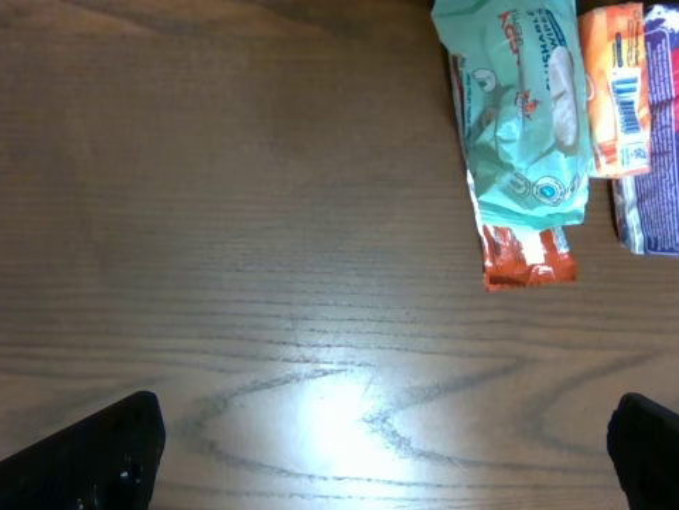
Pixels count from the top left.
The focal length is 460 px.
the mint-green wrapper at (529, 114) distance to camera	7.3 in
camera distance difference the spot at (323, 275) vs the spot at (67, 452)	7.3 in
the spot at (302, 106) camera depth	9.4 in
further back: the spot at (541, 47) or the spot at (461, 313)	the spot at (461, 313)
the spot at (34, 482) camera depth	2.7 in
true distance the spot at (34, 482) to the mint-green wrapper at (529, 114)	7.6 in
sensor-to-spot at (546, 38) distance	6.8 in
